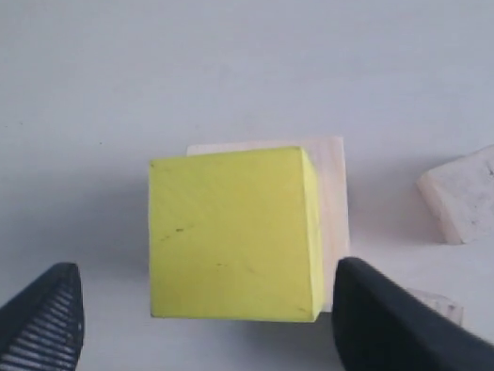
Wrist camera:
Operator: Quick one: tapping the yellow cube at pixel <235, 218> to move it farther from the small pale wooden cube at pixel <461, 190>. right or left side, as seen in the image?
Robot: right
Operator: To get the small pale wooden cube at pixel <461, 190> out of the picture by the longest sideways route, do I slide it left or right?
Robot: left
